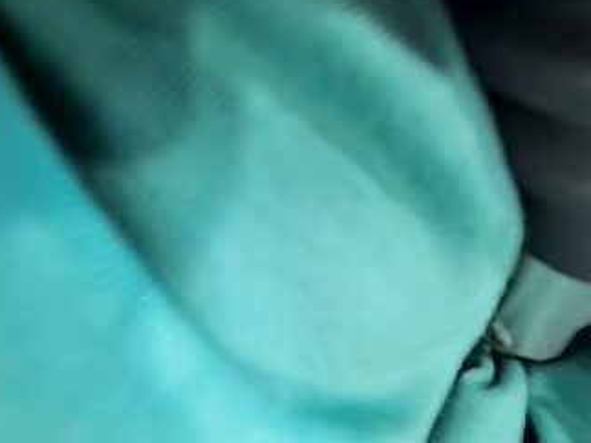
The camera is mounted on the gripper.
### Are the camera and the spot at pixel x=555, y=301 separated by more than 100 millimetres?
nope

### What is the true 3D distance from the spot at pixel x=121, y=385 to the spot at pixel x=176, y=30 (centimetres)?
3.6 centimetres

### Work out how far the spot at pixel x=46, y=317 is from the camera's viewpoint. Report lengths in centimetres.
5.4 centimetres

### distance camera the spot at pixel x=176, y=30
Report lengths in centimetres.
5.5 centimetres

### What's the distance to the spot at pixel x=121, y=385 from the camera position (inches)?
2.2 inches

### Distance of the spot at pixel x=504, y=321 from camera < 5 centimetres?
nope

